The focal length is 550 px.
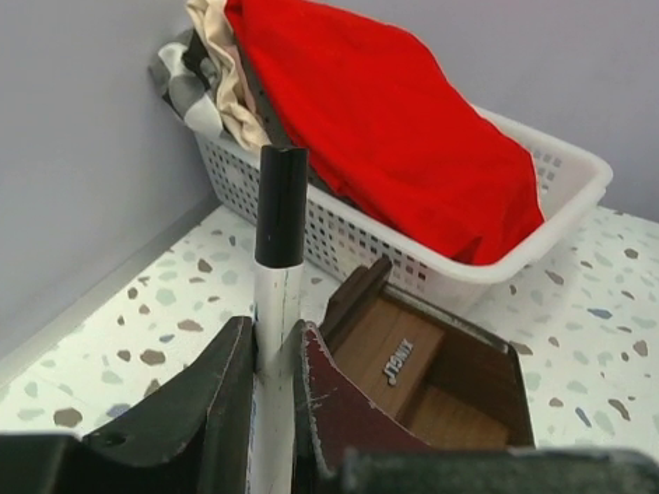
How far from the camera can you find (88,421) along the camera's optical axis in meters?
0.351

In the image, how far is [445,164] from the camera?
483mm

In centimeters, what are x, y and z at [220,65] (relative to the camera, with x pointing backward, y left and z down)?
(-45.1, 9.2, -15.2)

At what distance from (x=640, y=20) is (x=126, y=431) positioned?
693 mm

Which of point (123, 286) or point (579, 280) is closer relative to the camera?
point (123, 286)

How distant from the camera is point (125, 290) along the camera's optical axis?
17.83 inches

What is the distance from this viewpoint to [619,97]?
644 mm

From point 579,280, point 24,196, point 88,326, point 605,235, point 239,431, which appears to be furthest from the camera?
point 605,235

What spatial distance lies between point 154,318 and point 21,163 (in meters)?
0.151

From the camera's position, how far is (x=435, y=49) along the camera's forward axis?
0.700 meters

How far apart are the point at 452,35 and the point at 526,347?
415 millimetres

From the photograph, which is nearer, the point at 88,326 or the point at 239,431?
the point at 239,431

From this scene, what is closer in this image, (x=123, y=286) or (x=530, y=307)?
(x=123, y=286)

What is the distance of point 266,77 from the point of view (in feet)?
1.392

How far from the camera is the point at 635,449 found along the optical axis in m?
0.383

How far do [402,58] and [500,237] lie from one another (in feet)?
0.687

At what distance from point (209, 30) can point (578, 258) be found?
42.2cm

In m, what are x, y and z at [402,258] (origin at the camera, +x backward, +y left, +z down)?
(-0.386, -0.051, 0.008)

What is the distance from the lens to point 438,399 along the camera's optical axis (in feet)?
0.955

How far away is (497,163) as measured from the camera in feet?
1.652

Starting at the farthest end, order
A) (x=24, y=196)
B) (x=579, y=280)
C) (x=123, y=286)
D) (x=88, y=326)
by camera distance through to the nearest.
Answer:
(x=579, y=280)
(x=123, y=286)
(x=88, y=326)
(x=24, y=196)

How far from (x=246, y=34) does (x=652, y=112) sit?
1.584 feet

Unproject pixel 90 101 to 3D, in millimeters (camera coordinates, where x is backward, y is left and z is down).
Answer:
(-404, 182, -111)
